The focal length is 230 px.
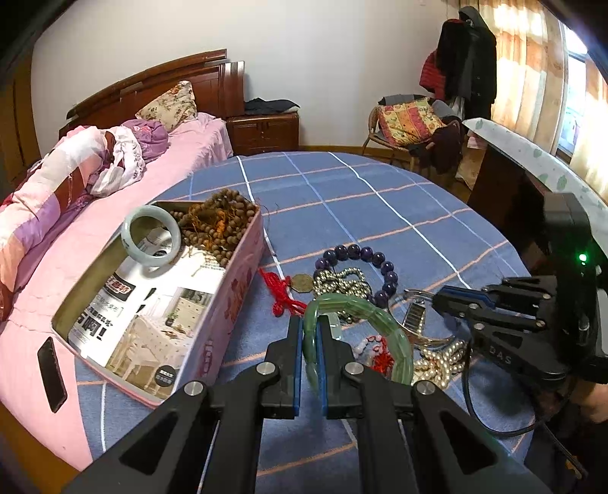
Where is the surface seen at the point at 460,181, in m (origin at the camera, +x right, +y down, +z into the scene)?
(1.544, -0.818, 1.882)

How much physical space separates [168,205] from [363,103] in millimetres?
2158

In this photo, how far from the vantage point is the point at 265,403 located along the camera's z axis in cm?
6.5

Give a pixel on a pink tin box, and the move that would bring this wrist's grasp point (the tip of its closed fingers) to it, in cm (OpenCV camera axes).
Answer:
(232, 304), offset (-5.6, -0.3, 3.9)

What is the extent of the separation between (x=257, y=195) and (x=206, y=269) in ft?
0.482

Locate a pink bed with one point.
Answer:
(45, 289)

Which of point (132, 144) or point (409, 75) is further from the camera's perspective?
point (409, 75)

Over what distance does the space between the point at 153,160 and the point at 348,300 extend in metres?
1.218

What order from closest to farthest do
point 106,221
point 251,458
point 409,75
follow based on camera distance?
point 251,458 → point 106,221 → point 409,75

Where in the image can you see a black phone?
(52, 374)

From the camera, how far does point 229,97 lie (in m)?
1.350

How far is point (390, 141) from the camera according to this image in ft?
4.051

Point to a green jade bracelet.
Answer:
(383, 326)

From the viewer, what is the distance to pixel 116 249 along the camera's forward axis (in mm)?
184

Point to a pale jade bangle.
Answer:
(151, 239)

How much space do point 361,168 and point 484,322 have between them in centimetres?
34.0

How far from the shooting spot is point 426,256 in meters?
0.245

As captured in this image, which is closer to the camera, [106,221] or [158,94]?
[106,221]

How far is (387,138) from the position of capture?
1.246 m

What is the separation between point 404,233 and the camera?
27.3cm

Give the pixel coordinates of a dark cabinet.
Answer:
(505, 197)

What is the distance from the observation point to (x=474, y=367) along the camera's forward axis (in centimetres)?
14.7

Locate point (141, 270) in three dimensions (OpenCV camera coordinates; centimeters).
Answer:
(-17.8, 0.8, 20.8)
